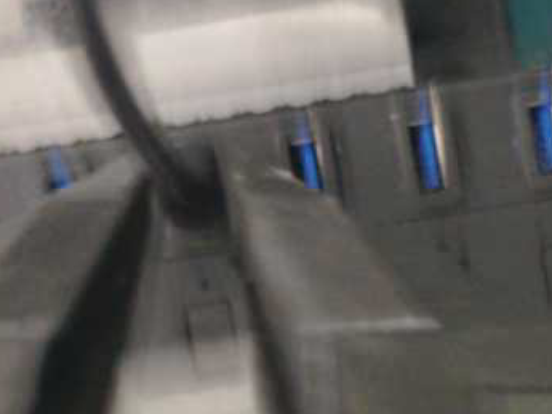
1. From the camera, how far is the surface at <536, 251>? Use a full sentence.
Seen from the camera, the surface at <536, 251> lies at a depth of 7.2 inches.
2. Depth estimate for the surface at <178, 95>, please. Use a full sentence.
The depth of the surface at <178, 95> is 7.1 inches.
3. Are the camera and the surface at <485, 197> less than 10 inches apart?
Yes.
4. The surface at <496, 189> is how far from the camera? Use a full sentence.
From the look of it, the surface at <496, 189> is 7.2 inches from the camera.
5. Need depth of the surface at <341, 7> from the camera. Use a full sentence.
The distance between the camera and the surface at <341, 7> comes out to 7.2 inches.
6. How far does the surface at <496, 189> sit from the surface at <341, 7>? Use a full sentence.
The straight-line distance between the surface at <341, 7> and the surface at <496, 189> is 1.6 inches.
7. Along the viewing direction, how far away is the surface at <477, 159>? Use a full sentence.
From where the picture was taken, the surface at <477, 159> is about 7.2 inches away.
